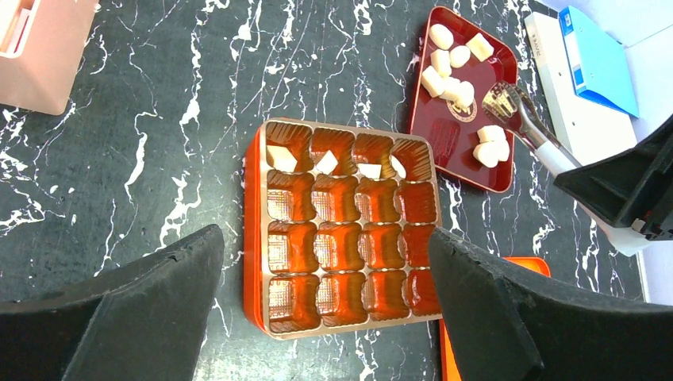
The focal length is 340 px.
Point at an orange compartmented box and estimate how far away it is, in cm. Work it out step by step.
Position in the image: (340, 225)
Edge pixels: (341, 331), (343, 126)
Size in pixels = √((343 − 341)² + (331 − 126)²) = 205 px
Real size ≈ 17.8 cm
Distance = focal length × real size ÷ size in pixels = 340 × 17.8 ÷ 205 = 29.5 cm
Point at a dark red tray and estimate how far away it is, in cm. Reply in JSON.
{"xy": [447, 126], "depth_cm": 45.4}
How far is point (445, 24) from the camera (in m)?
0.486
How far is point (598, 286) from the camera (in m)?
0.518
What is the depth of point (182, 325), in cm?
10.7
